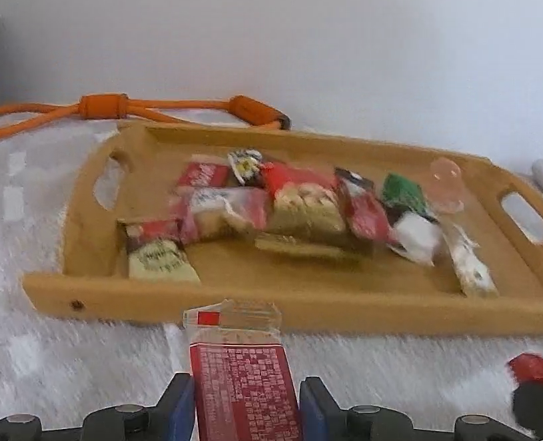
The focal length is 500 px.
**From where this photo was taken, how far away is pixel (416, 96)? Tell me briefly.**
Somewhere near 600mm.

**what is distance of pixel (181, 256) to the camera
Answer in a sentence.**
That's 297mm.

**Does pixel (26, 46) lie beyond 1400mm of the camera? (yes/no)**
No.

**Depth estimate for pixel (72, 380), please. Tell me briefly.**
Depth: 229mm.

**Camera-to-pixel (198, 396) range? Answer in a sentence.**
It's roughly 142mm from the lens.

**Tell me the distance from the viewpoint to pixel (504, 376). Tell me briefly.**
Approximately 257mm.

**Estimate how far from the lens pixel (490, 302) is. Answer in a sentence.**
The depth is 271mm.

